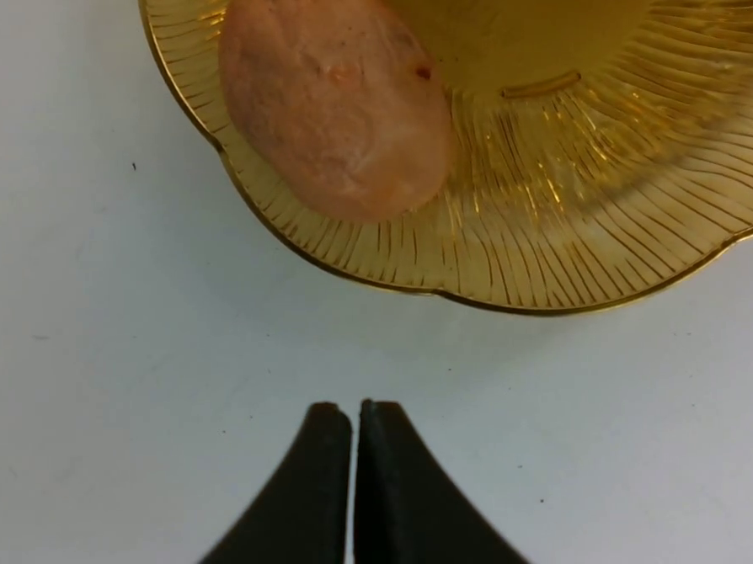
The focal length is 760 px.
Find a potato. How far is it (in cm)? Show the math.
Location: (333, 93)
Opposite edges: (253, 148), (412, 34)
Size in the image = √((412 - 253)² + (148 - 34)²) = 196 px
Actual size ≈ 6.0 cm
Depth = focal length × actual size / size in the image = 760 × 6.0 / 196 = 23.3 cm
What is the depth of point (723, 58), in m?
0.26
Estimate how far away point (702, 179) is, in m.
0.25
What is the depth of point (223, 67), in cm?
24.0
